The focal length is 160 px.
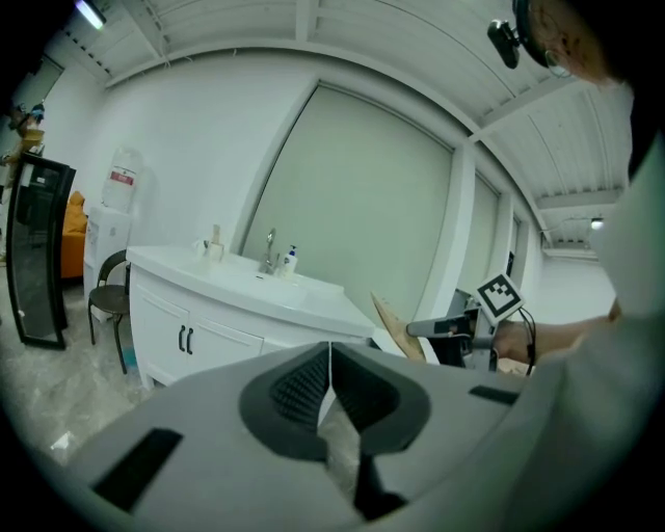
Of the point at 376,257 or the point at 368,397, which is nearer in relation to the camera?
the point at 368,397

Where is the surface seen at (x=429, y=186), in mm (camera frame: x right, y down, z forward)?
(919, -752, 1253)

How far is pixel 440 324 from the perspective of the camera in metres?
0.20

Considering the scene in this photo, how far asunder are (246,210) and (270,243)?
33.3 centimetres

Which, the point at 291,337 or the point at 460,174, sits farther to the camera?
the point at 460,174

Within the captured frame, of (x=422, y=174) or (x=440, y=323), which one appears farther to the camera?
(x=422, y=174)

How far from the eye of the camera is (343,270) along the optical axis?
46.22 inches

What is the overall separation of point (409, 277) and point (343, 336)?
100.2 centimetres

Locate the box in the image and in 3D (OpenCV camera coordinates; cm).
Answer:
[397, 326], at (11.3, 10.6, 25.2)

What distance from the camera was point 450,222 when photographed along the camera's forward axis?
122.3cm

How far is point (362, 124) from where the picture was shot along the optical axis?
3.570 feet

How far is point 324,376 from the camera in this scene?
0.10 metres

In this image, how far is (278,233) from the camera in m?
1.06

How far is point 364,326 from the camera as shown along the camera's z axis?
1.767 feet

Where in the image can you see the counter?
(240, 287)

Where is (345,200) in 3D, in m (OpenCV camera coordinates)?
(0.098, -0.498, 1.127)

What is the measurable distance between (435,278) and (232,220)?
163.8cm

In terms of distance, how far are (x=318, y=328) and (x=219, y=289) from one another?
0.35 m

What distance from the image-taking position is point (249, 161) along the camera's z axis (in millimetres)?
833
